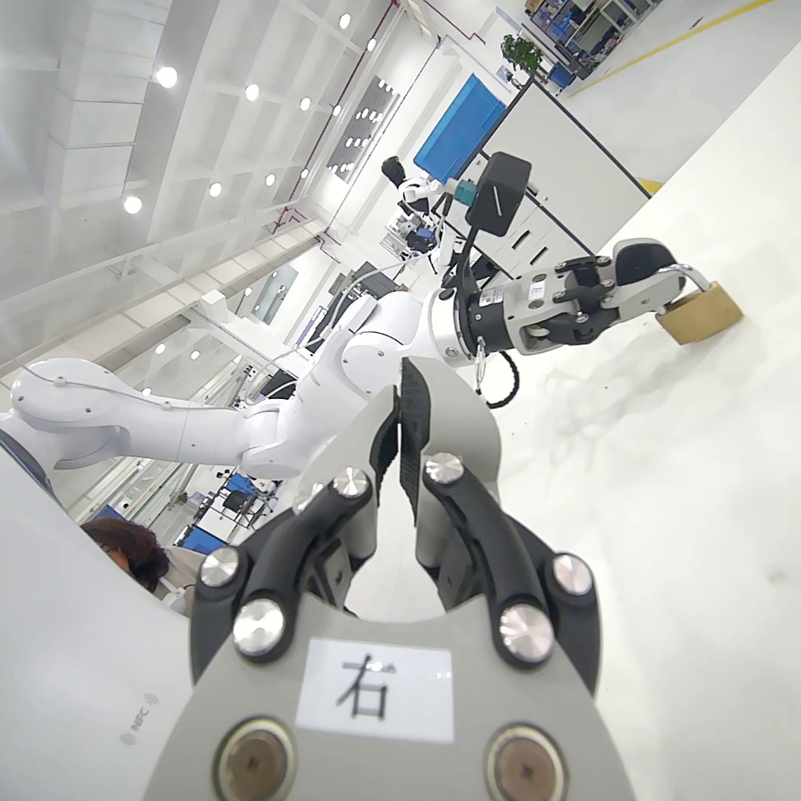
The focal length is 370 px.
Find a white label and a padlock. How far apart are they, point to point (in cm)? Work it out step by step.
White label: at (359, 688), depth ≈ 4.9 cm
Padlock: at (699, 315), depth ≈ 25.1 cm
Offset in the image plane ≈ 25.7 cm
Depth offset = 25.1 - 4.9 = 20.2 cm
Total distance = √(offset in the image plane² + depth offset²) = √(25.7² + 20.2²) = 32.7 cm
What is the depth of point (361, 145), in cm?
557.4
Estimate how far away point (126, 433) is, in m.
0.51
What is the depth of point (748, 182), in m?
0.30
